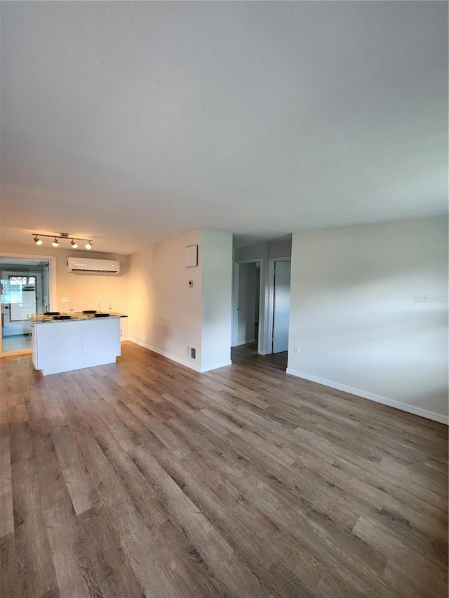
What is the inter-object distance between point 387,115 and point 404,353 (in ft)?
9.55

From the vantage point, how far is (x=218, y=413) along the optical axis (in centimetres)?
287

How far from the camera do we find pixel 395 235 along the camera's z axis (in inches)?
125

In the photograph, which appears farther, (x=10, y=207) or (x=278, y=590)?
(x=10, y=207)

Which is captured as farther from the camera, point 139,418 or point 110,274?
point 110,274

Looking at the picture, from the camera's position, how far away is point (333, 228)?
369 centimetres

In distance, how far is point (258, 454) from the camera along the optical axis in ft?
7.16

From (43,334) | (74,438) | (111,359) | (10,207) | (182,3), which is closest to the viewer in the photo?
(182,3)

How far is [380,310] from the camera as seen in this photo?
3285 millimetres

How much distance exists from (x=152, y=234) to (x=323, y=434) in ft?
13.0

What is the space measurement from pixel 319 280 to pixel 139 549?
12.0 ft

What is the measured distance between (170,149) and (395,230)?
121 inches

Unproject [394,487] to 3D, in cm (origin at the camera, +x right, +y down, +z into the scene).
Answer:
(134, 149, 187)

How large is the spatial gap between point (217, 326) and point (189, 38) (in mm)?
3745

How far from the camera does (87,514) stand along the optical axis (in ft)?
5.17

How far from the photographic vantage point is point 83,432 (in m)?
2.47

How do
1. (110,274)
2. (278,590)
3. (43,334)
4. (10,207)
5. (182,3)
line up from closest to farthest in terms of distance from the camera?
(182,3)
(278,590)
(10,207)
(43,334)
(110,274)

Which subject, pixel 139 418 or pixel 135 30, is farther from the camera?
pixel 139 418

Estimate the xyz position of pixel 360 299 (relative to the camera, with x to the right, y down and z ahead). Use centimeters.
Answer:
(198, 0, 345)

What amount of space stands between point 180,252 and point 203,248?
712 millimetres

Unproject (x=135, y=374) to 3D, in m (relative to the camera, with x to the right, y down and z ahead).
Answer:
(-1.56, 1.31, 4.16)

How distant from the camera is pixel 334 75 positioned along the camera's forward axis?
105 centimetres

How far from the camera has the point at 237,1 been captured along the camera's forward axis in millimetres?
790
